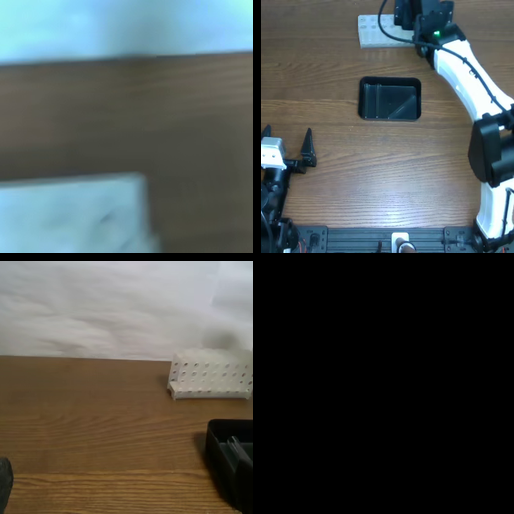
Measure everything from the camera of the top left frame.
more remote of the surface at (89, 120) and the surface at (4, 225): surface at (89, 120)
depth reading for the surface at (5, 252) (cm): 20.7
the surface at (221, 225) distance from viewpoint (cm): 29.7
